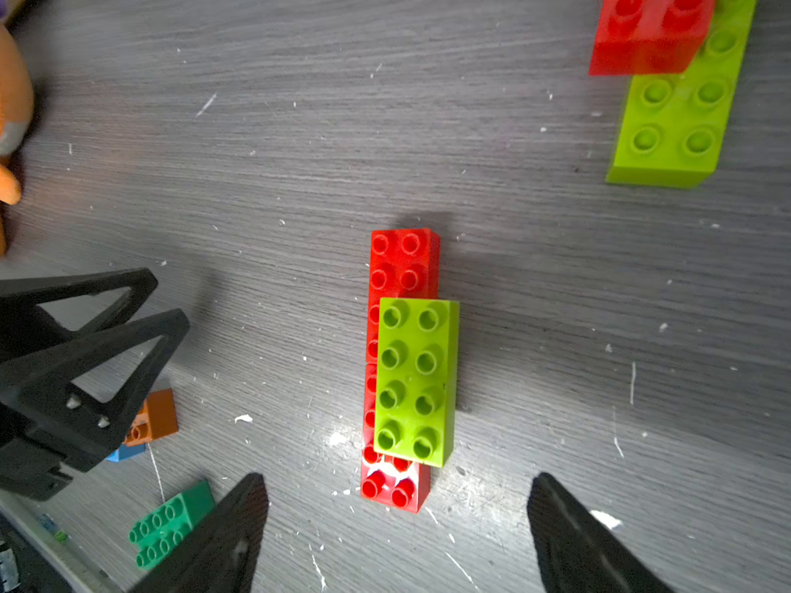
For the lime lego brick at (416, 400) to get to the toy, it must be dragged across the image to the right.
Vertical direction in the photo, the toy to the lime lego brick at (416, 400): down.
